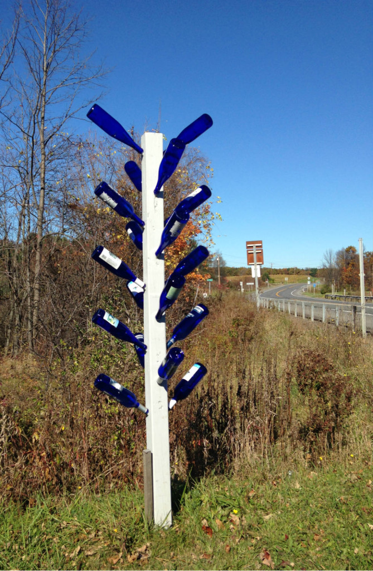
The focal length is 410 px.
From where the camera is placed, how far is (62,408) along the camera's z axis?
3906 mm

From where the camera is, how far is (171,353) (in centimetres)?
232

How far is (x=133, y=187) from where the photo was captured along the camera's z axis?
8.75 m

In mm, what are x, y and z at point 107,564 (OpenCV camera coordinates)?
(-457, 1611, 2344)

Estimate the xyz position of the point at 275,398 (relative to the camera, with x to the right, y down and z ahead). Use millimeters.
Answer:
(921, 1171, 4191)

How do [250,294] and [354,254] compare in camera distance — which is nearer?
[250,294]

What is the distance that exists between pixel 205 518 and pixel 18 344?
25.4 ft

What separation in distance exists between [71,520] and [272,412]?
81.4 inches

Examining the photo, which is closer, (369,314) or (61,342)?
(61,342)

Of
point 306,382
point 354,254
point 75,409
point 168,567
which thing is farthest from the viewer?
point 354,254

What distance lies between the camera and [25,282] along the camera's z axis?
29.9 ft

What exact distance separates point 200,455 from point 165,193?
644 cm

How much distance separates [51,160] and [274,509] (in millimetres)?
9590

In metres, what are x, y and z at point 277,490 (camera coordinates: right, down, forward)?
(0.73, 1.63, 3.22)

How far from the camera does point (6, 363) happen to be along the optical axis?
26.0ft

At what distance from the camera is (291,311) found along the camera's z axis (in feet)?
72.1

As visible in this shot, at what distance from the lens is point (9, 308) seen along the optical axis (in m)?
9.80

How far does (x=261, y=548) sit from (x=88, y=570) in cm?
105

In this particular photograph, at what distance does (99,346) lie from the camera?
518 cm

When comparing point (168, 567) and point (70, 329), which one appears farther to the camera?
point (70, 329)

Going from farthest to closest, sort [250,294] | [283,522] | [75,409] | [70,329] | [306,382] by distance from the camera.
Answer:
[250,294], [70,329], [306,382], [75,409], [283,522]

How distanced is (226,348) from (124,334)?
6624 millimetres

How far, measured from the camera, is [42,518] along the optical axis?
2.80m
